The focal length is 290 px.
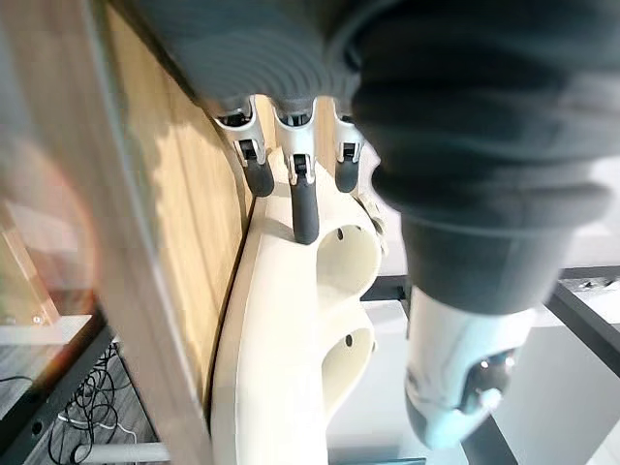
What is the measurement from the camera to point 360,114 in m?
0.062

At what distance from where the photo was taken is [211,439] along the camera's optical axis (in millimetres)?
73

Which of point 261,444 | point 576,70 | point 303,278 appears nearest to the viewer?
point 576,70

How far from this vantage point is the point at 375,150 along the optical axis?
6.4 cm

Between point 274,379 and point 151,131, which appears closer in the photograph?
point 151,131

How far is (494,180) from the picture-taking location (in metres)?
0.051

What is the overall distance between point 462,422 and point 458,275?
5.1cm

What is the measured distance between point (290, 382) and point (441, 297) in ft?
0.157

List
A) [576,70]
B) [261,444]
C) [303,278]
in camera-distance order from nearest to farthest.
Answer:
[576,70] < [261,444] < [303,278]

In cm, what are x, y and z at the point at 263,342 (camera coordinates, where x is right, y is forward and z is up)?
(-1.6, 8.4, -3.0)

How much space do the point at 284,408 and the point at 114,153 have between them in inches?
2.77

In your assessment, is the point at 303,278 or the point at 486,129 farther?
the point at 303,278

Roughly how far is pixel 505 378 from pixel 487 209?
0.050 metres

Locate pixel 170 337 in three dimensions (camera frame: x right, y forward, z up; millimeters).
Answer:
(-32, 63, -21)

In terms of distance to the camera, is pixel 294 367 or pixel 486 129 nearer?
pixel 486 129

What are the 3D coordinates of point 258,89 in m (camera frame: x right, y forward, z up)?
(-0.015, 0.070, 0.036)

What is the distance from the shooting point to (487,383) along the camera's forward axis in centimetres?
7.4

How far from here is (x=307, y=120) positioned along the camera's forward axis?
89 mm

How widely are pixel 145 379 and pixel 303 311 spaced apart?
0.049 meters

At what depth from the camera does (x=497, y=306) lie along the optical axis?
0.062m

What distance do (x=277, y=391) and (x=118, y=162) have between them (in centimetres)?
6.6

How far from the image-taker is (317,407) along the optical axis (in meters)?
0.086

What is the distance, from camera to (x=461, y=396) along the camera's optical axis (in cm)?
7.8
